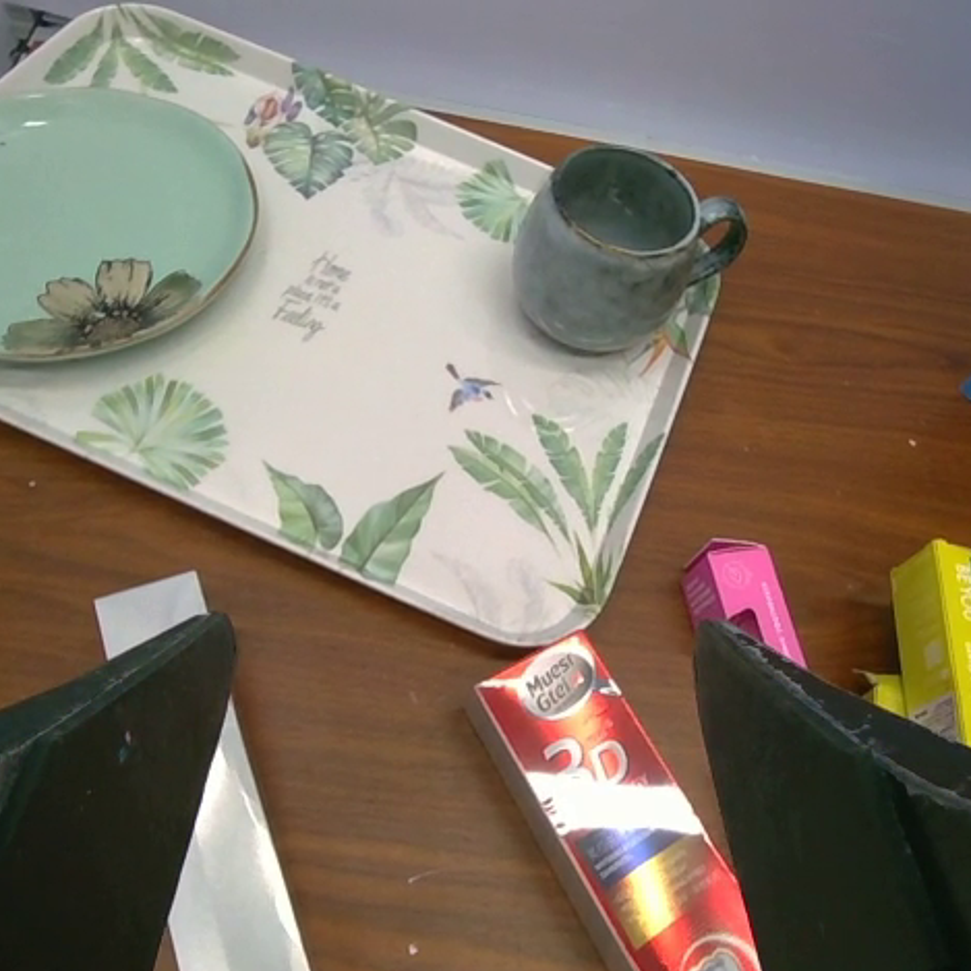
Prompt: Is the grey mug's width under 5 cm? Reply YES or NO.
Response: NO

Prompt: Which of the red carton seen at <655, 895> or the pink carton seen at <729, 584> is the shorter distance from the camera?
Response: the red carton

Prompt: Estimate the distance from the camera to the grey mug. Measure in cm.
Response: 39.1 cm

